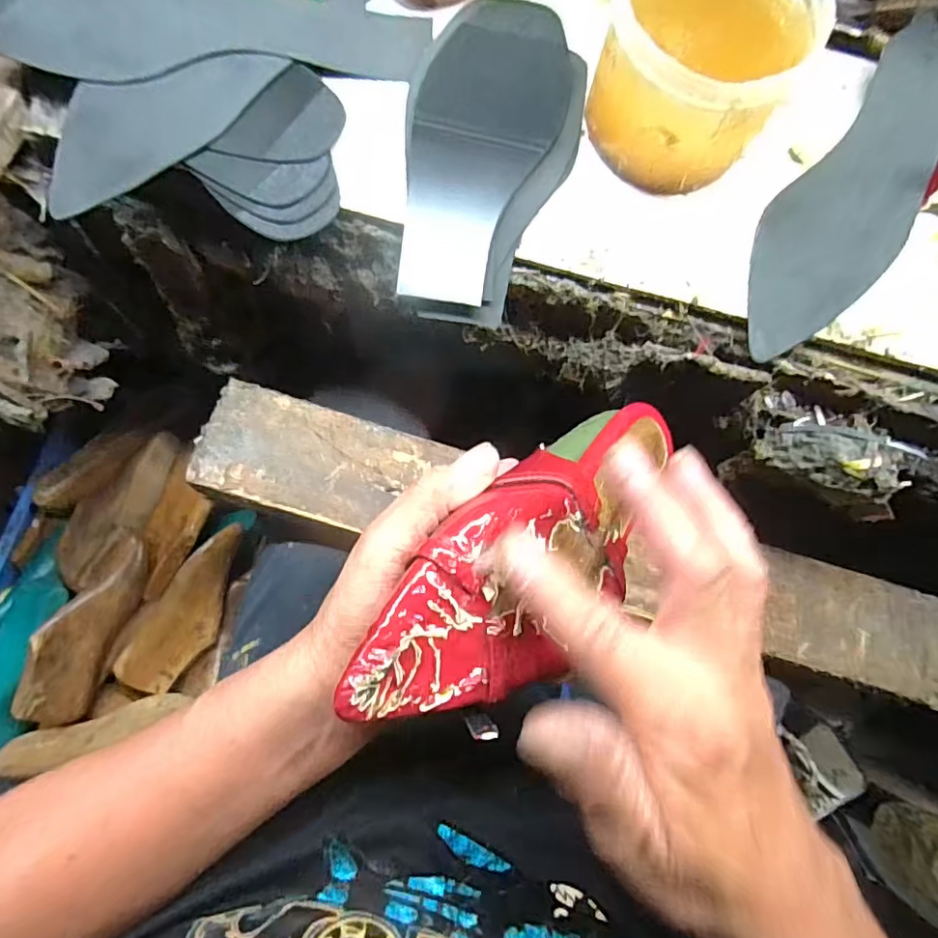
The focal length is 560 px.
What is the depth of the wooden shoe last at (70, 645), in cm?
66.0
